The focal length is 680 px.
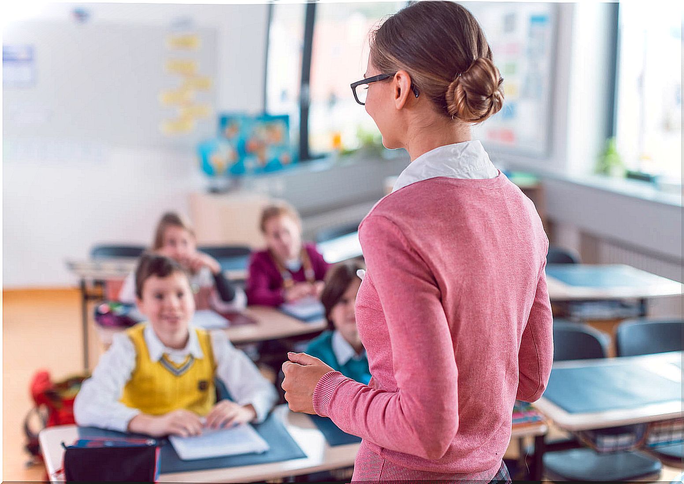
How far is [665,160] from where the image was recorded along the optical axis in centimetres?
442

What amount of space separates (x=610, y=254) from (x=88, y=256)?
413 centimetres

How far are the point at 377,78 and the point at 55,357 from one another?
410 cm

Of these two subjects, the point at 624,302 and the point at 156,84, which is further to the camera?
the point at 156,84

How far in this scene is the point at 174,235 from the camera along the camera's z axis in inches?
135

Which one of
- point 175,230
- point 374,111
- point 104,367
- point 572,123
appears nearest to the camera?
point 374,111

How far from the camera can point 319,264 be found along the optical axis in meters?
3.62

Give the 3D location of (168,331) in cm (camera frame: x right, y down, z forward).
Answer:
(-55, 28, 215)

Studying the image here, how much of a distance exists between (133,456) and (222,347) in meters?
0.66

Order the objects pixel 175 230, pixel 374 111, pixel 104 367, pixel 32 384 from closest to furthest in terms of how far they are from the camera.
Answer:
pixel 374 111 → pixel 104 367 → pixel 32 384 → pixel 175 230

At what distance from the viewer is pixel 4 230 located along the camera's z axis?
5672mm

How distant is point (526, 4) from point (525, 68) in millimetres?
484

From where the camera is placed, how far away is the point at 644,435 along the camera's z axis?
218cm

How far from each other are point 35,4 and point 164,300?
4.25m

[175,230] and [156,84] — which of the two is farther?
[156,84]

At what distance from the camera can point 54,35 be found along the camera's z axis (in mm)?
5520

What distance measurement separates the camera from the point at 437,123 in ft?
2.90

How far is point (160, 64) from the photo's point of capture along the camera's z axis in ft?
18.8

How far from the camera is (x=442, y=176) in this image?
86cm

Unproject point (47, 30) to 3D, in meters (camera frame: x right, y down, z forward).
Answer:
(-2.40, -1.72, 5.50)

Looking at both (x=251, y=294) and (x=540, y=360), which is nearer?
(x=540, y=360)

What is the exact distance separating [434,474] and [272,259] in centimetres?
266

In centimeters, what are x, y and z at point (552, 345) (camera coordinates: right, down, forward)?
(33, 16, 105)
